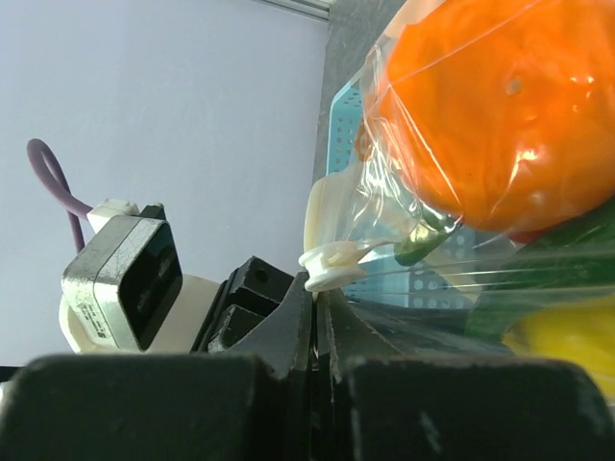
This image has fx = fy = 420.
What's farther from the viewpoint: the spot at pixel x=114, y=240 or the spot at pixel x=604, y=67?
the spot at pixel x=114, y=240
Quick one: the spot at pixel x=109, y=260 or the spot at pixel x=265, y=139, which is farther out from the camera?
the spot at pixel x=265, y=139
Is it more than 40 cm from the camera to the spot at pixel x=25, y=201?
yes
How far into the scene is the spot at pixel x=260, y=212, counting from the camera?
about 92.1 cm
How far from the camera would you say the spot at pixel x=137, y=429 is?
about 3.1 cm
How distant is the spot at pixel x=137, y=429 from the spot at pixel x=25, y=201?
about 91.5 cm
So how far is the spot at pixel x=109, y=260 from the spot at pixel x=604, y=67?
about 18.0 cm
